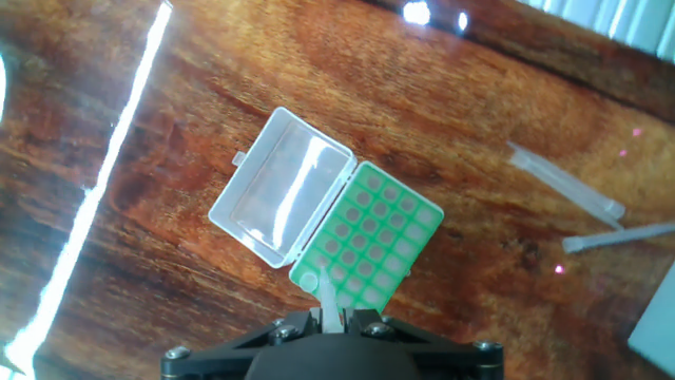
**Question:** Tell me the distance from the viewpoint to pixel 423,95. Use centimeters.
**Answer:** About 54.6 cm

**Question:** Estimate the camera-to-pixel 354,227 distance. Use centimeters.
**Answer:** About 41.3 cm

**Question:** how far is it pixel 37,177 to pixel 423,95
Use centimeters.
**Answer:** About 45.2 cm

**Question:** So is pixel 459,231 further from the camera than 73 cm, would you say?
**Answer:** No

